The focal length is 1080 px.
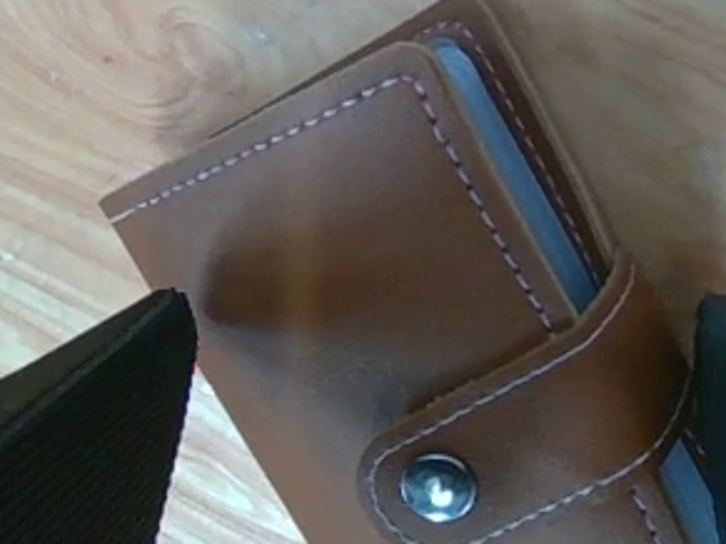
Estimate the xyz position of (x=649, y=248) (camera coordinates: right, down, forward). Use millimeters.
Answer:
(41, -3, 148)

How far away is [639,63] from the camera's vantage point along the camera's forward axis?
136mm

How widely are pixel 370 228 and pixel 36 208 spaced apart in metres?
0.097

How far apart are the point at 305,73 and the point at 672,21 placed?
0.059 m

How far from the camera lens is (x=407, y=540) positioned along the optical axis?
0.148 metres

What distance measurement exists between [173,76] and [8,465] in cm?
9.5

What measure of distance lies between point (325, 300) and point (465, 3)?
0.144 ft

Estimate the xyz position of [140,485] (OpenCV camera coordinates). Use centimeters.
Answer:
(-2.5, 2.5, 13.3)

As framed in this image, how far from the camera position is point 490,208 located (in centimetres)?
13.2

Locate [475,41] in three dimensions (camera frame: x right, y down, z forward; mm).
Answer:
(15, -30, 137)

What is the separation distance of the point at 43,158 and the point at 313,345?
82 millimetres

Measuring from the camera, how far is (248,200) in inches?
5.81

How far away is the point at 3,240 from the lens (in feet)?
0.735

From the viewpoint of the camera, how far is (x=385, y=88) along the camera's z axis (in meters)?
0.132

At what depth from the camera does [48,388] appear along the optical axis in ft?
0.364

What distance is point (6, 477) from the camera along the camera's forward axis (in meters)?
0.098

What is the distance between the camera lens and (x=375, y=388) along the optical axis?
150 mm

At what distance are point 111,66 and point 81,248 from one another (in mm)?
41
